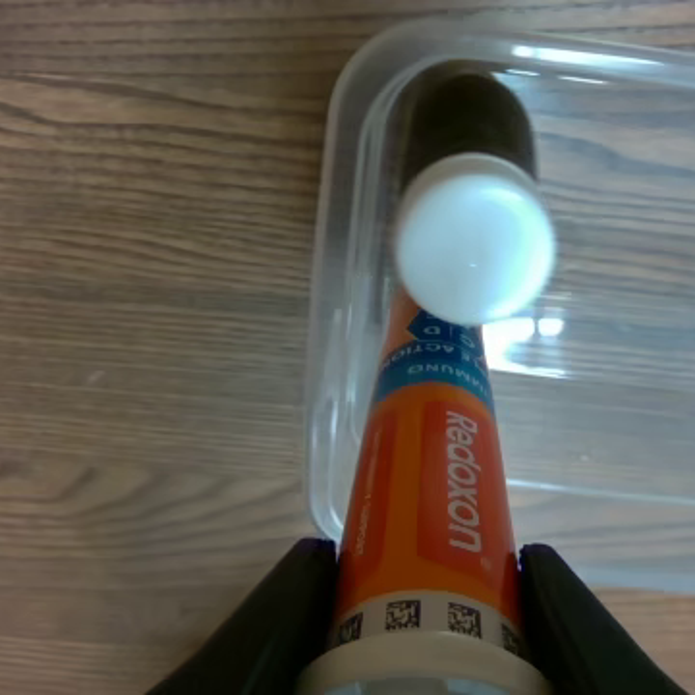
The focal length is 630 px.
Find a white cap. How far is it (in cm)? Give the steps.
Pixel: (475, 228)
Edge pixels: (474, 153), (474, 323)
Size in the image = 323 - 153 = 170 px
Real size: about 3.0 cm
Distance from the camera = focal length * real size / size in the image = 630 * 3.0 / 170 = 11.1 cm
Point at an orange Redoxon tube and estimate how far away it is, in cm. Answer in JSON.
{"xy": [427, 551], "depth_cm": 8.0}
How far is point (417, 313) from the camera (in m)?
0.134
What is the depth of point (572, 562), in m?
0.308
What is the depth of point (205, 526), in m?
0.297
